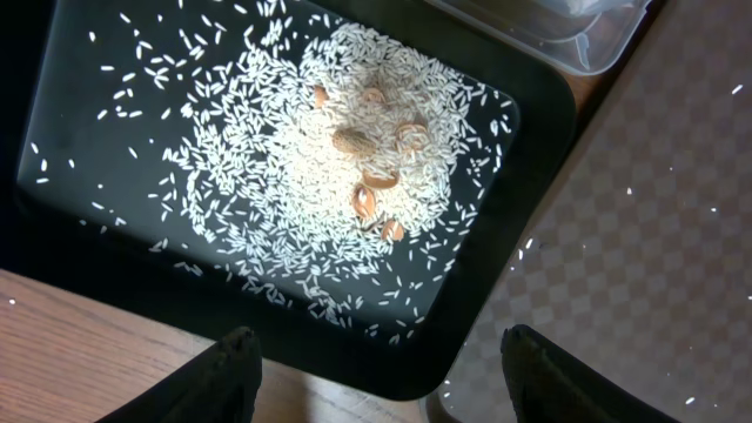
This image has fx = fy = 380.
### Please find the distance between the black tray at (53,254) and the gripper's fingertips. Use cm.
19.8

